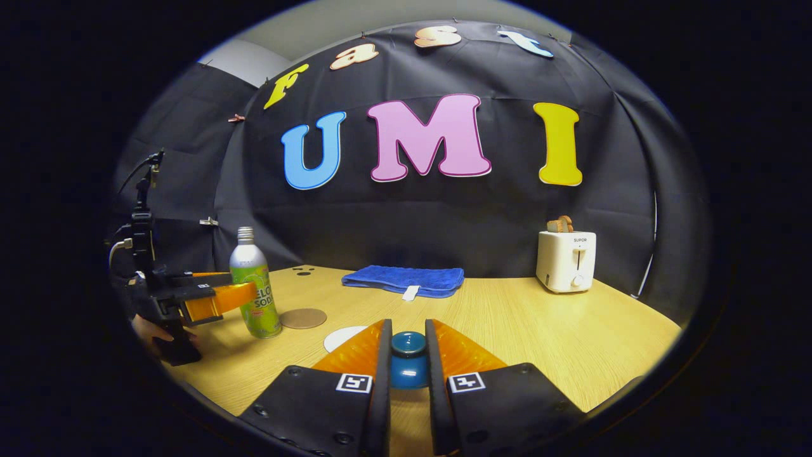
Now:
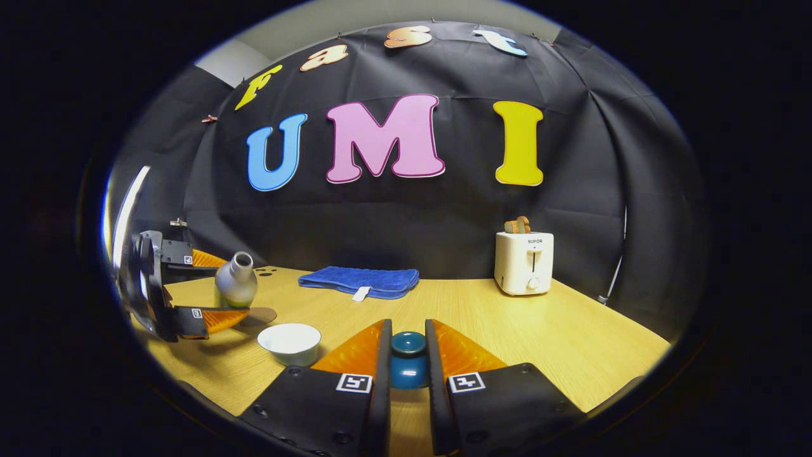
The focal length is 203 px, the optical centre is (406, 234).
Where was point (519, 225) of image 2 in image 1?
[562, 224]
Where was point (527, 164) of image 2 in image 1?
[568, 165]
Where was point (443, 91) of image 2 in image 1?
[482, 91]
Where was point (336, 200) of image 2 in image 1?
[380, 199]
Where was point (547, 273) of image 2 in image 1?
[589, 271]
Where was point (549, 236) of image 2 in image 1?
[592, 235]
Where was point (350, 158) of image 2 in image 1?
[395, 157]
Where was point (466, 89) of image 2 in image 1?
[504, 89]
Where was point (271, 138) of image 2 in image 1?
[308, 136]
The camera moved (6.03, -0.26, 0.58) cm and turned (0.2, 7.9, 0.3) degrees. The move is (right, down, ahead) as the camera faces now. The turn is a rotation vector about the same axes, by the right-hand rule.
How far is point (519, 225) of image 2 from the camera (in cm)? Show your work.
Same point in image 1: (562, 224)
Lens distortion: too large to triangulate
Depth: about 47.6 cm
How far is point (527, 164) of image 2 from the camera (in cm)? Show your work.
Same point in image 1: (568, 165)
Lens distortion: too large to triangulate
Depth: about 49.0 cm
